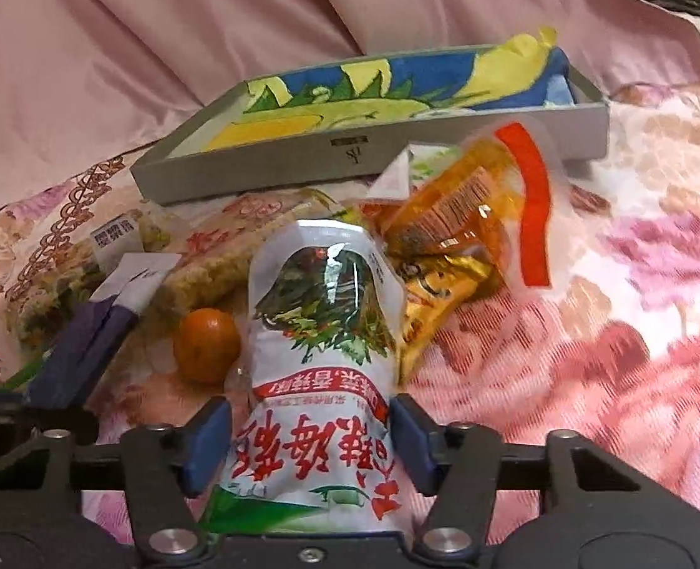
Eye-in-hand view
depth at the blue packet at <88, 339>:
187 mm.
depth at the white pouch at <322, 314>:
141 mm.
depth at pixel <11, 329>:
225 mm.
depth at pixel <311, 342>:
134 mm.
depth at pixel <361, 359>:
130 mm.
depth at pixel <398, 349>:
150 mm.
